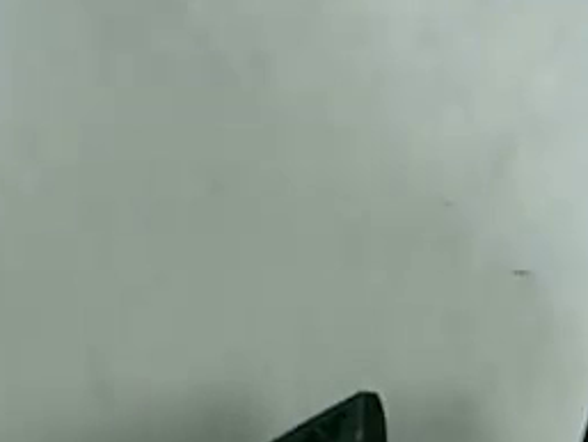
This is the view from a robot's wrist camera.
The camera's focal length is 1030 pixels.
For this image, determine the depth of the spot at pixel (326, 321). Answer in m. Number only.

0.146

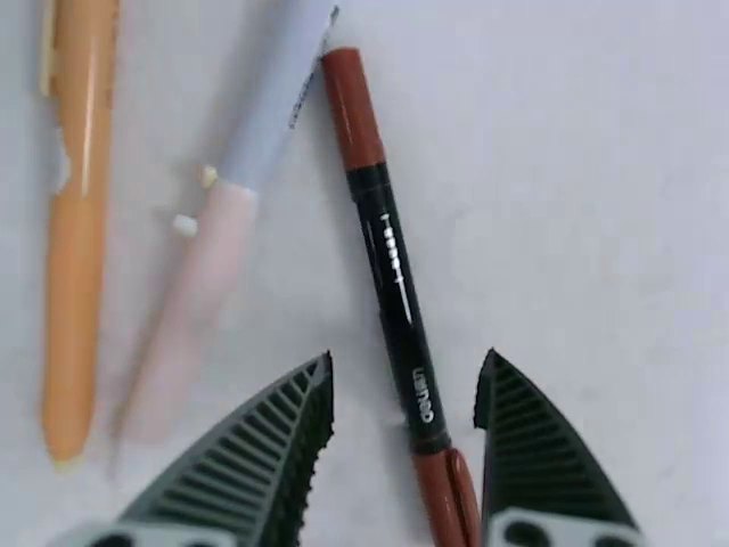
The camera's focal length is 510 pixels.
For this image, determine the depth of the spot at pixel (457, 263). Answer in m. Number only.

0.151

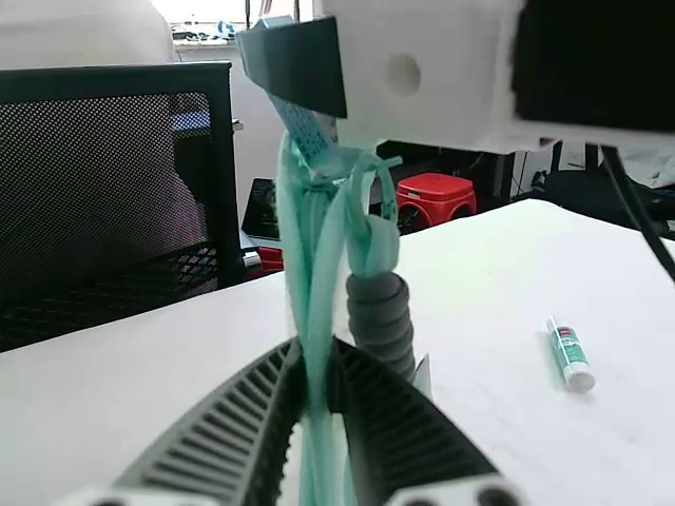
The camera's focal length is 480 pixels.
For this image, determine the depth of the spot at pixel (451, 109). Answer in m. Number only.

0.109

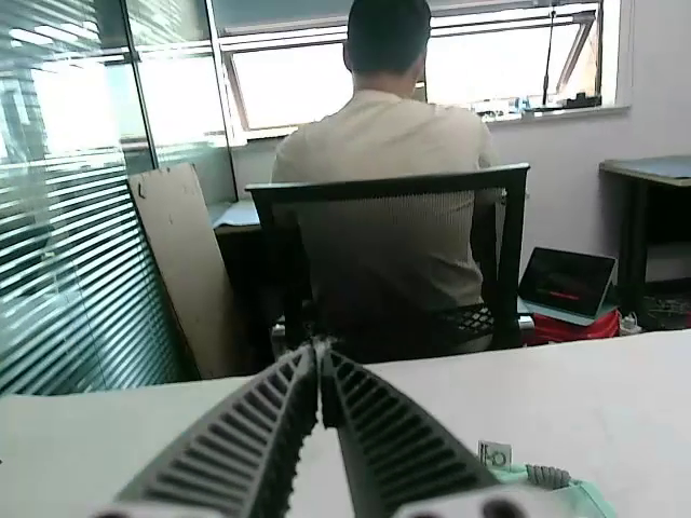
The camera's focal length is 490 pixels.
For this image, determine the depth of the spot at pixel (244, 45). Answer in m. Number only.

2.344

